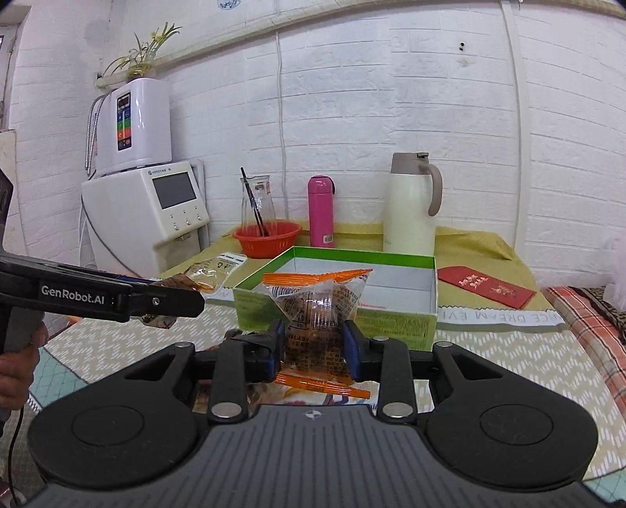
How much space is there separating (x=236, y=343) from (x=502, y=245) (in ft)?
2.597

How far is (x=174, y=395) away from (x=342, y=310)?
0.097 metres

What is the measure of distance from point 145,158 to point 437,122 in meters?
0.822

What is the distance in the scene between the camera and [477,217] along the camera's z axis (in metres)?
0.700

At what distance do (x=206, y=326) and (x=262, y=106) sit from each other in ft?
2.140

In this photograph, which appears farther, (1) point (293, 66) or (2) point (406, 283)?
(1) point (293, 66)

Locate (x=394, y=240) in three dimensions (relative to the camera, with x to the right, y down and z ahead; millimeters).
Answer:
(193, -32, 681)

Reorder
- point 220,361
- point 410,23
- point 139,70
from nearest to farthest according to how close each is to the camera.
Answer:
point 220,361
point 410,23
point 139,70

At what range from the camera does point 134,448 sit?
38 mm

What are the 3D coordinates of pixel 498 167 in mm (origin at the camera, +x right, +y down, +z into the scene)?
(490, -230, 639)

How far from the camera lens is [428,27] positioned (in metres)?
0.568

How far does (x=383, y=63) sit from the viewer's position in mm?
645

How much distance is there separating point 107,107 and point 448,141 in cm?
103.6

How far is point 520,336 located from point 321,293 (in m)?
0.373

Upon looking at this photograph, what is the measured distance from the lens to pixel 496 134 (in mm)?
614

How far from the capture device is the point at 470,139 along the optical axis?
2.108 feet

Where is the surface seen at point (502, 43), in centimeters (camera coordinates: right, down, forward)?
(51.5, -57.6, 51.2)

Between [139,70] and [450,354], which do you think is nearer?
[450,354]

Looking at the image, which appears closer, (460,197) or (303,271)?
(303,271)

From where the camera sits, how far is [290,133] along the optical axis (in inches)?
30.83

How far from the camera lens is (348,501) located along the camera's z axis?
33 mm

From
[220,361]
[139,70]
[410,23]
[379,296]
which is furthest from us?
[139,70]

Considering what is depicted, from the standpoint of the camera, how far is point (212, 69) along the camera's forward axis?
0.781 meters
